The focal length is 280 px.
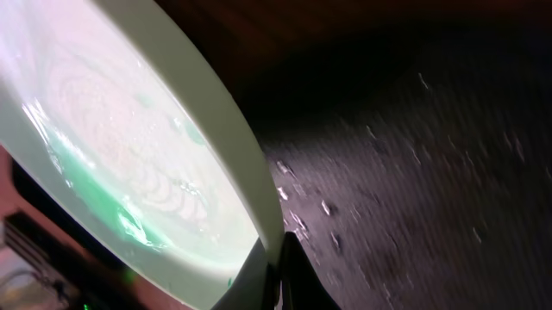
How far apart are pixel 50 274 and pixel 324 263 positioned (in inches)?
16.32

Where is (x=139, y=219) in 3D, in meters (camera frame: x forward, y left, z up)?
(0.176, 0.085, -0.041)

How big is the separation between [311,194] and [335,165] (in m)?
0.03

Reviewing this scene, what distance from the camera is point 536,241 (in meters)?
0.18

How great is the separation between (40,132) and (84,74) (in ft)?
0.20

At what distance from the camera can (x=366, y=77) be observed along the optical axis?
190 mm

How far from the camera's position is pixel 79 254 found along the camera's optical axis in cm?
40.4

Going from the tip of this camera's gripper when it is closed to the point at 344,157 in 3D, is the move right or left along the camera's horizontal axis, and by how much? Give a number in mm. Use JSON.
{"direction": "right", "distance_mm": 55}

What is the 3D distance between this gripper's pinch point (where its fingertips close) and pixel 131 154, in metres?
0.10

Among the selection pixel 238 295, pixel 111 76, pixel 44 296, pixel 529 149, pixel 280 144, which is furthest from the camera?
pixel 44 296

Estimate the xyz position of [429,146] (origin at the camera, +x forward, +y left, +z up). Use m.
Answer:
(0.192, -0.108, 0.005)

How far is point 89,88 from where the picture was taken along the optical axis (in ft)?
0.43

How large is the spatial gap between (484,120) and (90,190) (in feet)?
0.83

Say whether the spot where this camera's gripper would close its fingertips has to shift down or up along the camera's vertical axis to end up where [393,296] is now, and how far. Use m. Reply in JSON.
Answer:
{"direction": "down", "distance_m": 0.090}

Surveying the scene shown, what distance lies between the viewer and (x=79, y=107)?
14.0 centimetres

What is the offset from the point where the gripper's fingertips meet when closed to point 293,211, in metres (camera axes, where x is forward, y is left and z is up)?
(0.153, -0.018, -0.016)

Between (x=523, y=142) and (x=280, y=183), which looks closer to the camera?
(x=523, y=142)

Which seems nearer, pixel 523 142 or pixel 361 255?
pixel 523 142

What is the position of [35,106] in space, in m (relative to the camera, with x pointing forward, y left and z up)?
(0.150, 0.128, 0.026)

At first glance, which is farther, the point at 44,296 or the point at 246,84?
the point at 44,296

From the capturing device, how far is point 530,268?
0.19m

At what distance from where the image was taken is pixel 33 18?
116 mm

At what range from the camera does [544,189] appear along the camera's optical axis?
17.3 cm

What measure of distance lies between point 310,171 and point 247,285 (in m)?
0.17

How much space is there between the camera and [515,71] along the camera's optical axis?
15.8 cm

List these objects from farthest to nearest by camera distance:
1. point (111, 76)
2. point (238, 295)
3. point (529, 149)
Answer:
point (529, 149) > point (111, 76) > point (238, 295)

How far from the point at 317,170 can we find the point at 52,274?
0.44 metres
